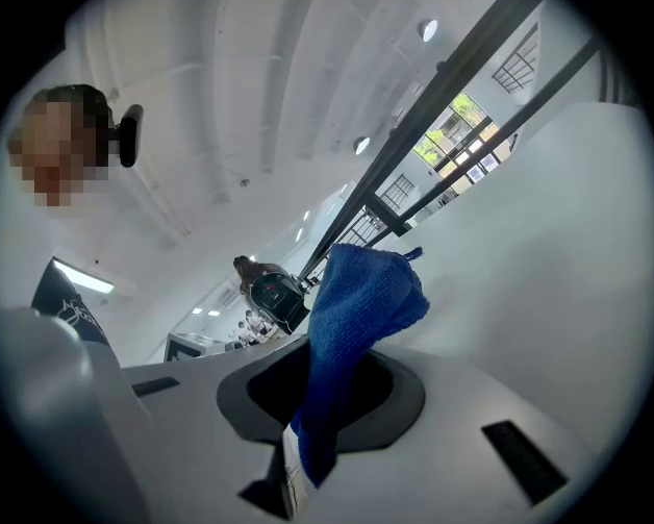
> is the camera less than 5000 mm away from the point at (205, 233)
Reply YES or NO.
YES
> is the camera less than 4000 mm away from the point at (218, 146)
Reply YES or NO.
YES
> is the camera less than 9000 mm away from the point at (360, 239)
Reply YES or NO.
YES
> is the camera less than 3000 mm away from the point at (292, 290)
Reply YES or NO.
YES
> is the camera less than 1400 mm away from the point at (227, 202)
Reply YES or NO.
NO
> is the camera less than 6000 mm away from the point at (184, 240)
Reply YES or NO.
YES
